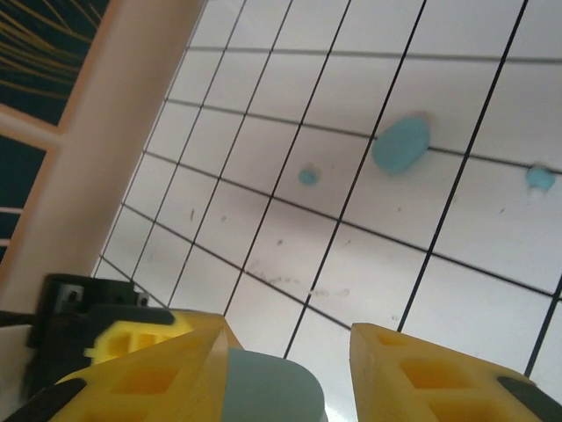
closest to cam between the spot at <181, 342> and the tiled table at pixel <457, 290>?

the spot at <181, 342>

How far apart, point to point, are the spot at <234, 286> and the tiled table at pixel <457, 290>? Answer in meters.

roughly 0.256m

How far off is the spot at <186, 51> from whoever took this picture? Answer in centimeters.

roughly 61.8cm

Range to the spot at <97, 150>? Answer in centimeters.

roughly 62.6cm

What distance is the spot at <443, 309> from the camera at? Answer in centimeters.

roughly 31.1cm

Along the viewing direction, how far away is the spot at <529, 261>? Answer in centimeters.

roughly 28.6cm

